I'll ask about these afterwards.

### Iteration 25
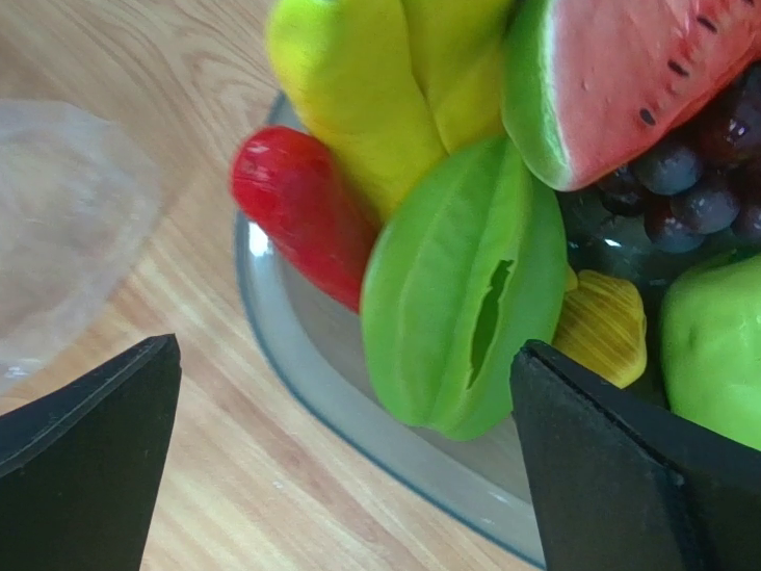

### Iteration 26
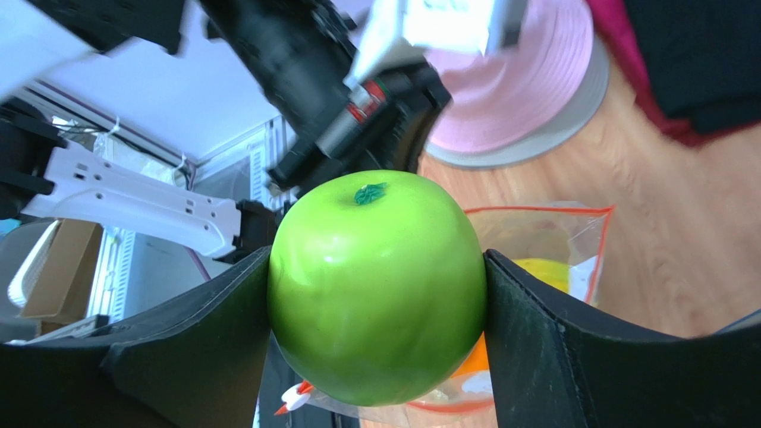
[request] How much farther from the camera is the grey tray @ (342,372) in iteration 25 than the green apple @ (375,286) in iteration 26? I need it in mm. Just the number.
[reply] 131
